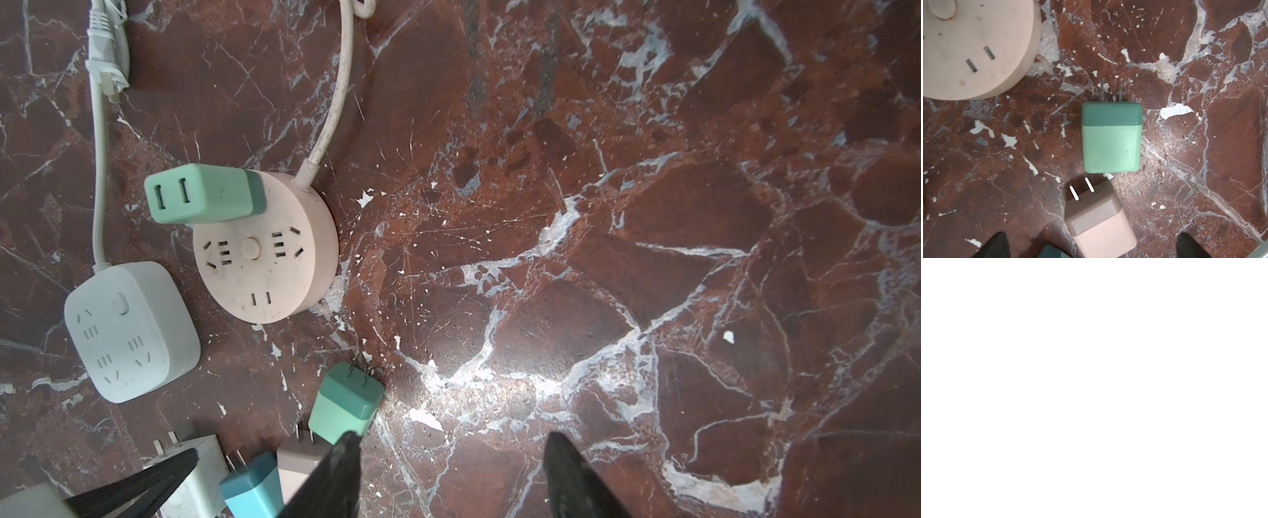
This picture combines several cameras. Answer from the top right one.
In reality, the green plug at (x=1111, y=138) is 4 centimetres wide.
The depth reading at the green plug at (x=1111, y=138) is 14 centimetres.
